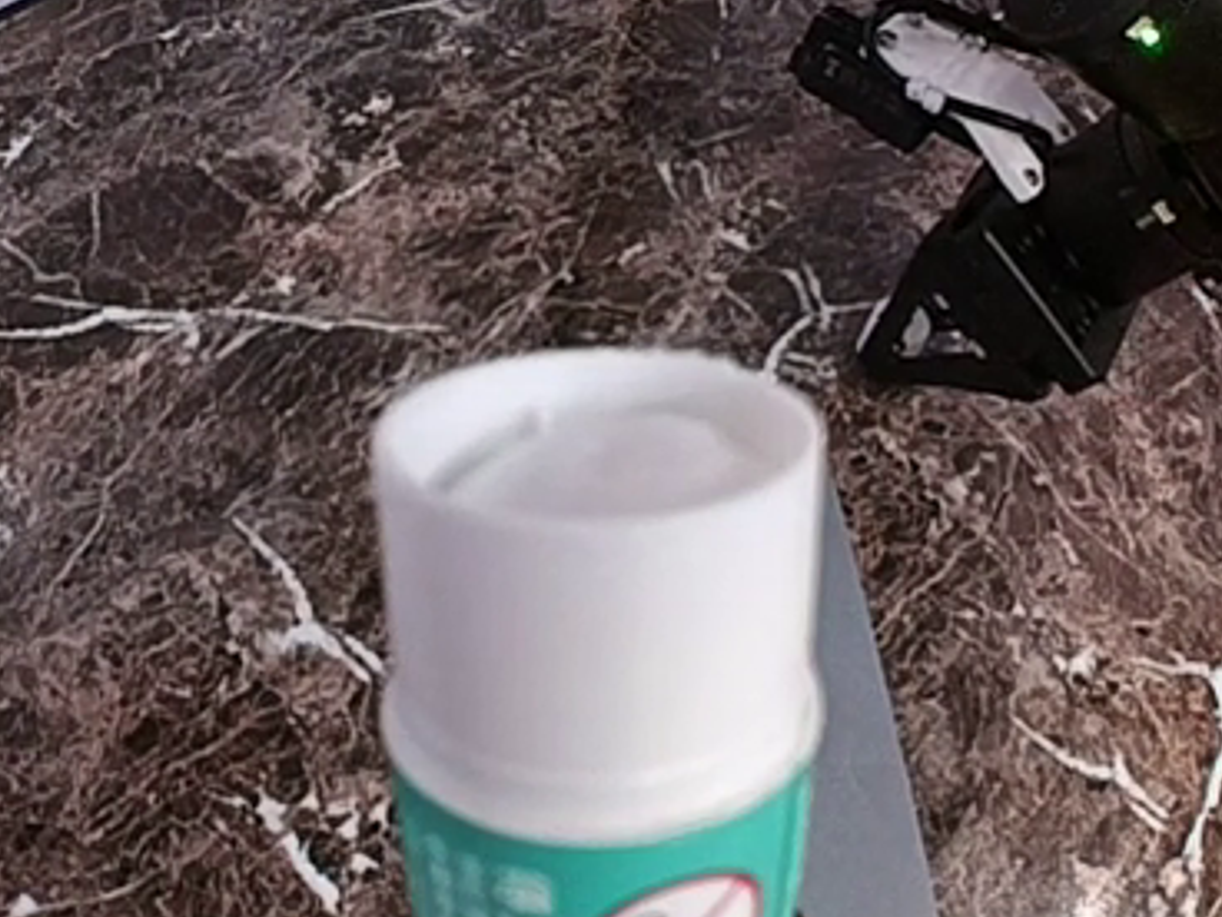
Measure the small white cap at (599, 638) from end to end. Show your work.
Real size ≈ 2.4 cm
Edges: (599, 350), (599, 842)
Size in the image = 842 - 350 = 492 px
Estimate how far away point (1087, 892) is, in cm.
31.6
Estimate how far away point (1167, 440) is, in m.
0.442
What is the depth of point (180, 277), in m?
0.411
